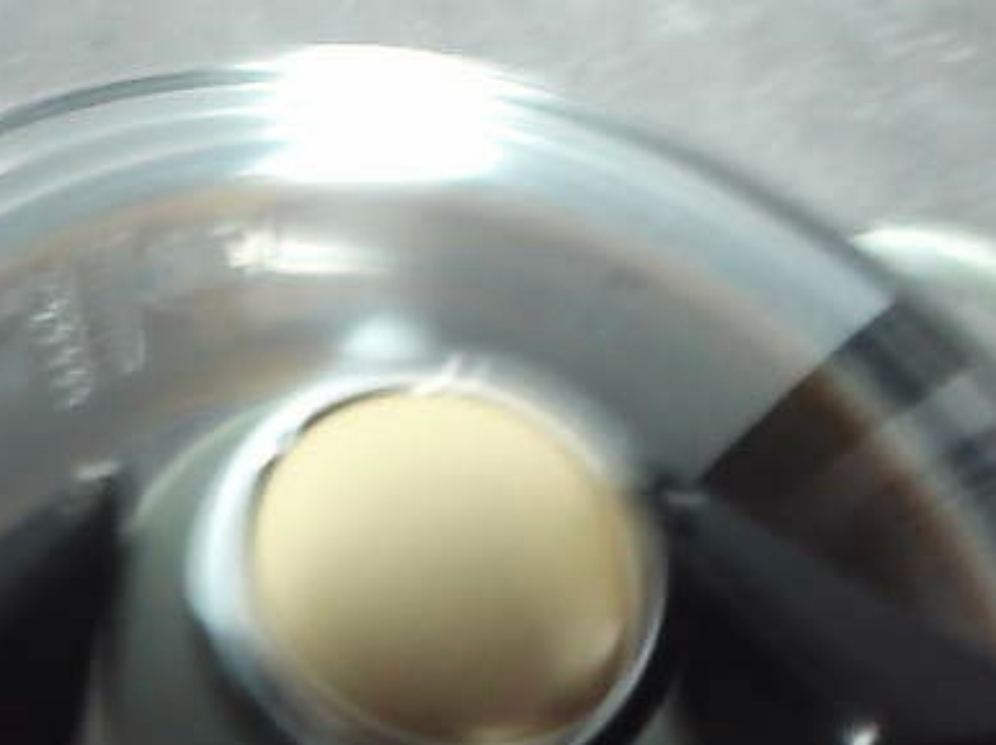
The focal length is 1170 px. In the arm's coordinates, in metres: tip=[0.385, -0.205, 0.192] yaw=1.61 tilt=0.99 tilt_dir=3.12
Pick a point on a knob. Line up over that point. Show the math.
Knob: pixel (434, 563)
Where the gripper would land: (377, 506)
Gap right in the picture ≈ 0.003 m
Gap up in the picture ≈ -0.013 m
Picture right, in the arm's axes = (cos(yaw), sin(yaw)) = (cos(1.61), sin(1.61)) = (-0.039, 0.999)
Picture up, in the arm's axes = (-sin(yaw), cos(yaw)) = (-0.999, -0.039)
Move = gap right × picture right + gap up × picture up = 0.003 × (-0.039, 0.999) + (-0.013) × (-0.999, -0.039) = (0.013, 0.004) m
Goal = tip + move = (0.385, -0.205) + (0.013, 0.004) = (0.398, -0.201) m
Distance to move = √(0.013² + 0.004²) = 0.014 m
Already lined up (within 0.02 m)? 0.014 < 0.02, so yes
